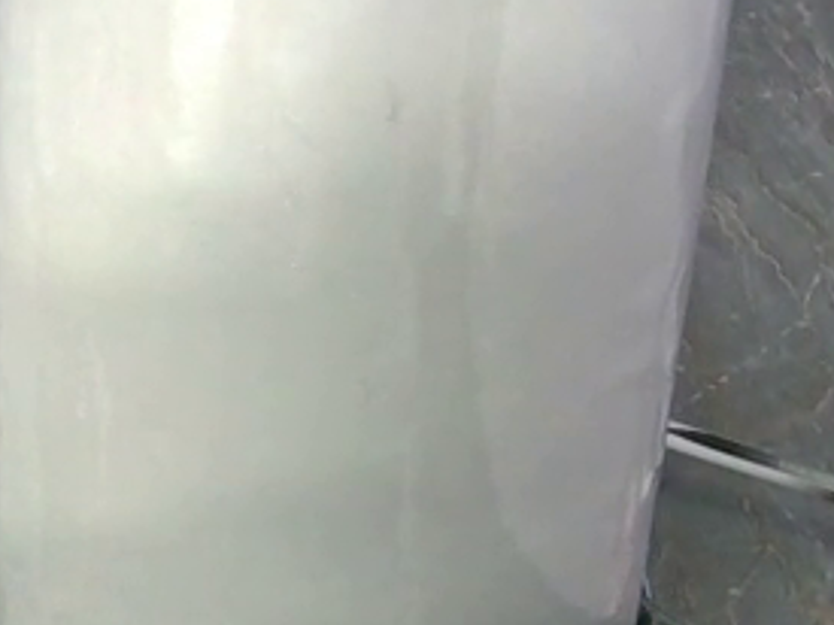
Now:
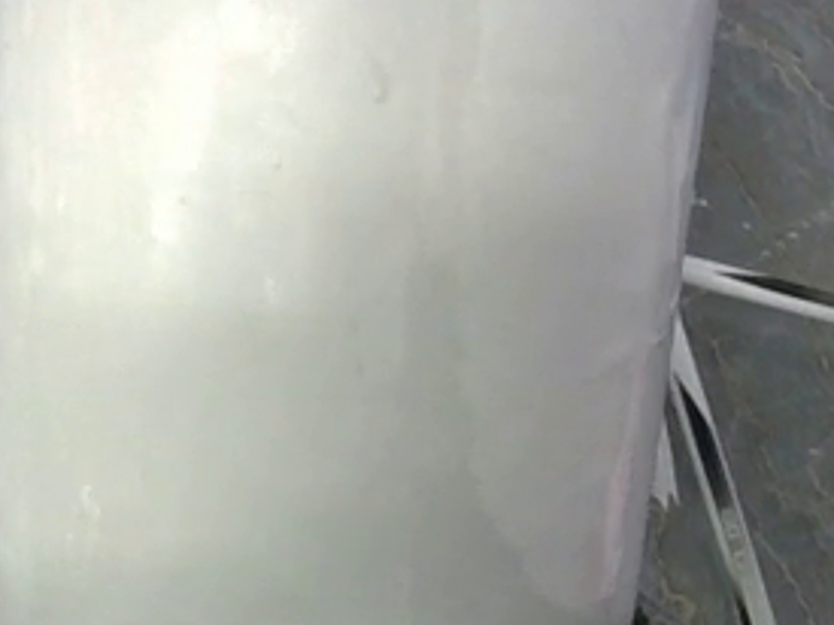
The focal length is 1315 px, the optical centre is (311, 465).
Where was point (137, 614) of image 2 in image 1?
moved
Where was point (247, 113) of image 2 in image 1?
moved
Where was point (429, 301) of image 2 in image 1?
moved
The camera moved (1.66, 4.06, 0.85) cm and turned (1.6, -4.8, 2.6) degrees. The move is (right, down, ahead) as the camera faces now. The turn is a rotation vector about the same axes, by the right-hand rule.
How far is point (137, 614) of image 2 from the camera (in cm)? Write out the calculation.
Match in image 1: it moved, so can't triangulate
Estimated depth ≈ 9.9 cm
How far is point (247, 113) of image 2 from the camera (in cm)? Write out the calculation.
Match in image 1: it moved, so can't triangulate
Estimated depth ≈ 8.8 cm
